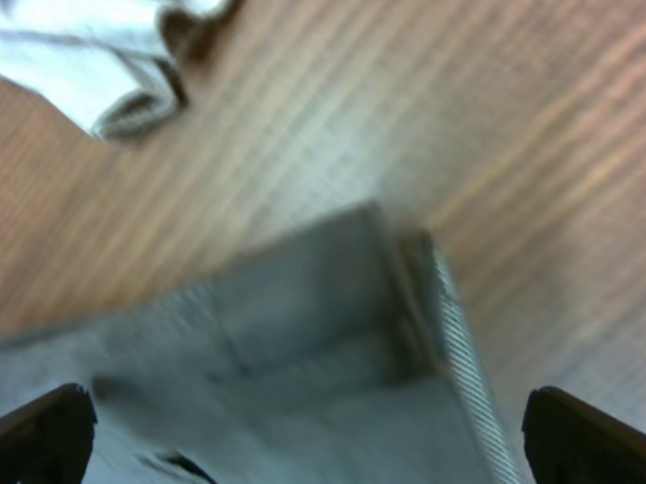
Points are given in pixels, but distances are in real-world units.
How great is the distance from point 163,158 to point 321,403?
0.121 metres

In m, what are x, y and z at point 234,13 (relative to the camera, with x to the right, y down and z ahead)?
(-0.036, -0.092, 0.183)

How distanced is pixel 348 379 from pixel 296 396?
0.023 m

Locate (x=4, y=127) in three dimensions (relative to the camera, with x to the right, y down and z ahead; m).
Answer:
(-0.144, -0.052, 0.202)

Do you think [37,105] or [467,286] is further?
[37,105]

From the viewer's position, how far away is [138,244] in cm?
19.6

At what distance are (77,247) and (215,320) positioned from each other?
0.071 meters

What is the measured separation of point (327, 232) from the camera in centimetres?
18.4

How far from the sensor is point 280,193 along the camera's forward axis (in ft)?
0.609

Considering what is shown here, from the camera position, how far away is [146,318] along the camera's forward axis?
0.645 feet

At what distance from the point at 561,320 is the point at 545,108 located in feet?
0.257

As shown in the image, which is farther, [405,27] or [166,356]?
[166,356]

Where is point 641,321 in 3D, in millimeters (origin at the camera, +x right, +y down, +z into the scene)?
(116, 29, 170)

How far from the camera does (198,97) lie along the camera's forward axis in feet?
0.617

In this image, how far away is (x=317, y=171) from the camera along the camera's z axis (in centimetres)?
18.3

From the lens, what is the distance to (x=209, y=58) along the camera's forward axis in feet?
0.611

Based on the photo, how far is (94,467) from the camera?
8.04 inches

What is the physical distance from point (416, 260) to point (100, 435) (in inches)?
6.31

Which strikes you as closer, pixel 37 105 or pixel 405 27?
pixel 405 27

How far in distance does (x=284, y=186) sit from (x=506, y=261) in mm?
90

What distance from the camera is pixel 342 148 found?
0.181 metres
